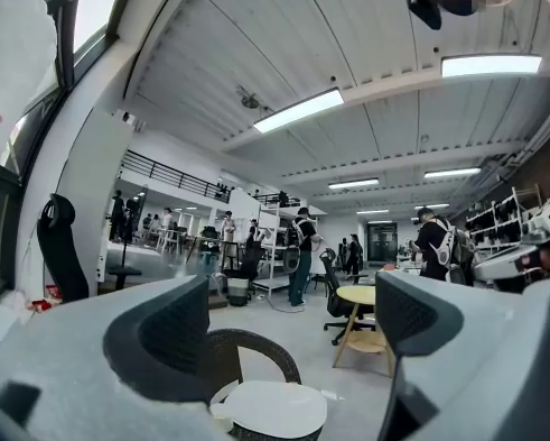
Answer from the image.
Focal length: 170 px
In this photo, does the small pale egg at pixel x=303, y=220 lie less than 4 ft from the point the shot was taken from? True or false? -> not in the image
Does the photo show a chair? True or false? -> true
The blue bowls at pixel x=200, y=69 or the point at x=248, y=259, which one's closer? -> not in frame
